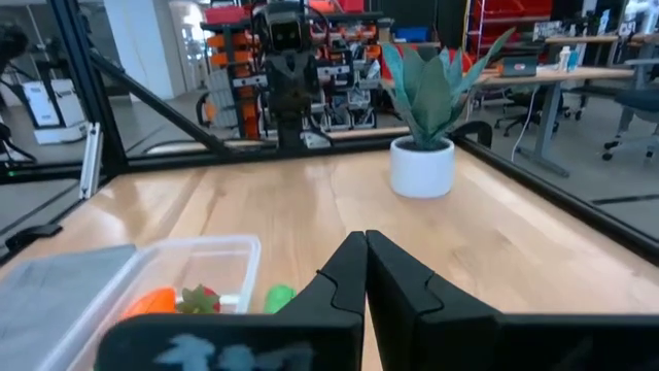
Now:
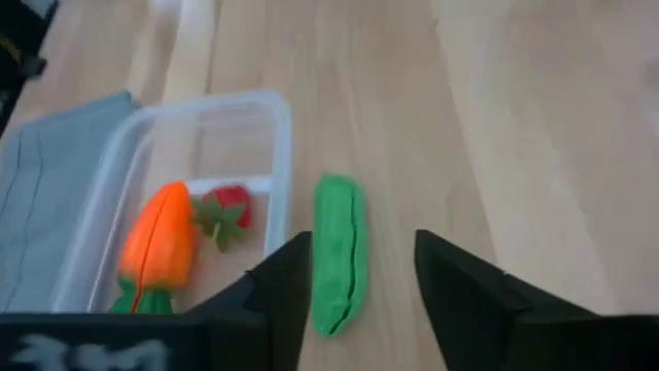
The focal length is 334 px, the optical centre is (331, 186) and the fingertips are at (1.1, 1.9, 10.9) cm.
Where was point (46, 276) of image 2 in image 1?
[31, 354]
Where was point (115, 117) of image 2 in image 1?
[125, 253]
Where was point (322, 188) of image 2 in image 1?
[272, 290]
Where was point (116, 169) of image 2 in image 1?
[124, 281]
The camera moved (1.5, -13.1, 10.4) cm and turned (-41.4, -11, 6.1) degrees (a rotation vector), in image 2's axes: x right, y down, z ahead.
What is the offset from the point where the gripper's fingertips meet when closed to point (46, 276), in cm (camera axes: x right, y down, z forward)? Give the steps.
In image 1: (31, 354)
Lens distortion: small
Without the rotation = (31, 354) rotated by (41.4, 11, -6.1) degrees = (155, 116)
Shift in y = 116 − 276 = -160 px
Pixels from centre = 116 − 186 = -70 px
Depth = (focal length × move down − pixels from centre × move ahead) / shift = (334 × (-13.1) − (-70) × 10.4) / (-160) = (-4375.4 − (-728)) / (-160) = -3647.4 / (-160) = 22.8 cm
Right of the camera ≈ -19.7 cm
Down from the camera ≈ 6.2 cm
Offset = (right, down, depth) − fingertips = (-19.7, 6.2, 22.8) − (1.1, 1.9, 10.9) = (-20.8, 4.3, 11.9) cm
Is that point where the fingertips would close? no
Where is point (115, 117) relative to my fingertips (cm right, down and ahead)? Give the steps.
In image 1: (125, 253)
Lens distortion: small
Without the rotation = (125, 253) rotated by (41.4, 11, -6.1) degrees = (186, 19)
Shift in y = 19 − 117 = -98 px
Pixels from centre = 19 − 186 = -167 px
Depth = (focal length × move down − pixels from centre × move ahead) / shift = (334 × (-13.1) − (-167) × 10.4) / (-98) = (-4375.4 − (-1736.8)) / (-98) = -2638.6 / (-98) = 26.9 cm
Right of the camera ≈ -17.6 cm
Down from the camera ≈ -5.6 cm
Offset = (right, down, depth) − fingertips = (-17.6, -5.6, 26.9) − (1.1, 1.9, 10.9) = (-18.7, -7.5, 16.0) cm
Is that point where the fingertips would close? no
